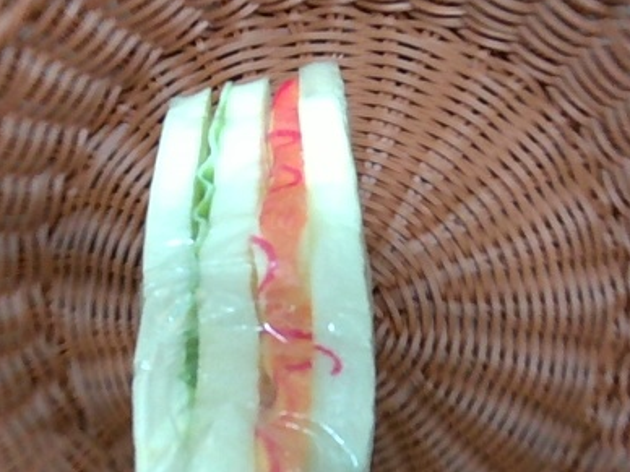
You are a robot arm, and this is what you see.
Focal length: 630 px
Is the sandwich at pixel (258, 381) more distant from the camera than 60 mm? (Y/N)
Y.
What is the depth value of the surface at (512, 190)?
224 mm.
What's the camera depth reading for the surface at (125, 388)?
243 mm.
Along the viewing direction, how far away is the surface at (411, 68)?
224 mm.
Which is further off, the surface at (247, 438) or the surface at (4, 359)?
The surface at (4, 359).
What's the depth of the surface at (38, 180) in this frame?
229 mm.
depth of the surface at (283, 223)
143 mm.
